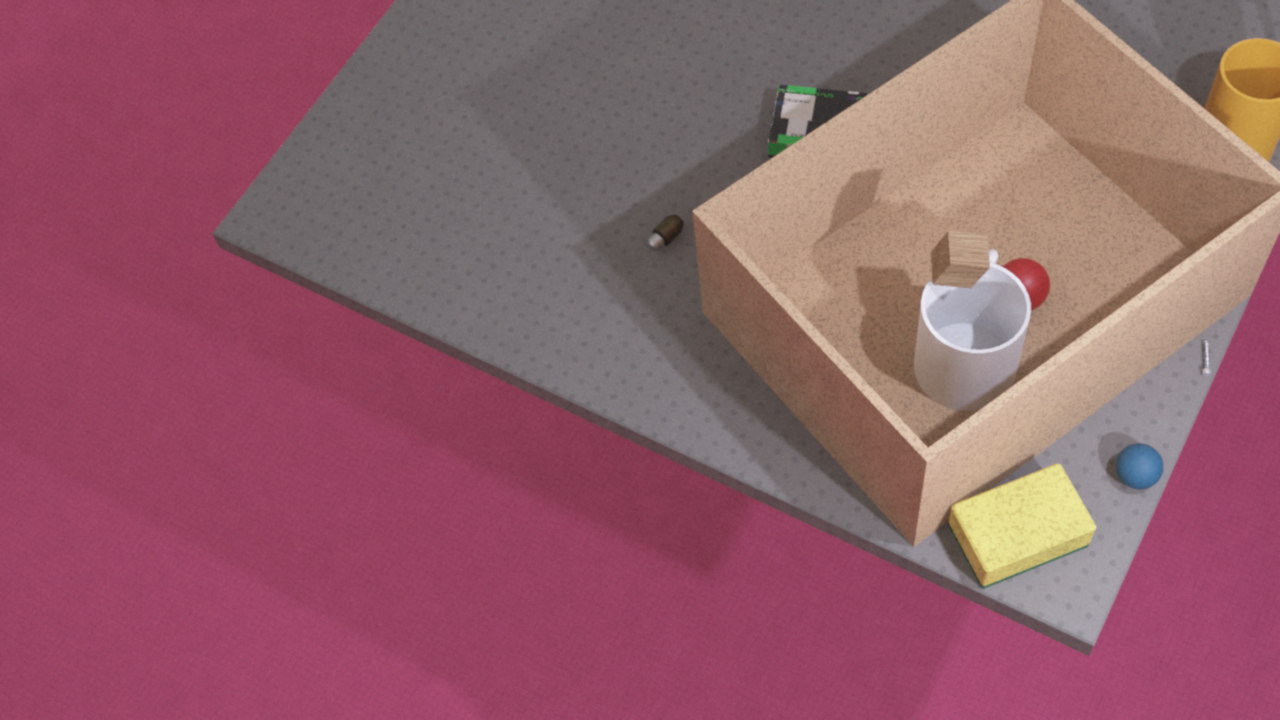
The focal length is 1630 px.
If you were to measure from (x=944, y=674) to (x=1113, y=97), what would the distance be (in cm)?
104.4

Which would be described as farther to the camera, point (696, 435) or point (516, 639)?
point (516, 639)

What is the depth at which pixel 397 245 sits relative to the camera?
159.5 centimetres

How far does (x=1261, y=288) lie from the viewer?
8.266 ft

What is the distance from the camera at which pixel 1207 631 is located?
2265mm

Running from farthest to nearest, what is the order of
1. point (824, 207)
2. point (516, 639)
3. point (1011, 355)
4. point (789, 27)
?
point (516, 639) > point (789, 27) > point (824, 207) > point (1011, 355)

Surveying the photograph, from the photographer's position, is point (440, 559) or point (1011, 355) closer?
point (1011, 355)

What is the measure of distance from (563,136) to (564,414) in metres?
0.93

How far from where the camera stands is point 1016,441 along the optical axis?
1357mm

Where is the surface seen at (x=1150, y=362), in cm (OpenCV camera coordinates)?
(45.2, 0.2, 143.9)

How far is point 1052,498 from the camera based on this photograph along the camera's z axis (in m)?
1.36

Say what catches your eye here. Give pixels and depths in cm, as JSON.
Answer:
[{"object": "sponge", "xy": [1021, 525], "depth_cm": 135.3}, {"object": "mug", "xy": [973, 328], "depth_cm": 148.6}]

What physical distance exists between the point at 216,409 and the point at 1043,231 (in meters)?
1.50

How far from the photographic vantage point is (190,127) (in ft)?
9.39

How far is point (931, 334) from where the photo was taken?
1.37 meters

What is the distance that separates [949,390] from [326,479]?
1322mm

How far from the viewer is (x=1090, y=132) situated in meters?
1.54

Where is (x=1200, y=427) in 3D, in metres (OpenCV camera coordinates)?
(0.833, 0.100, 2.415)
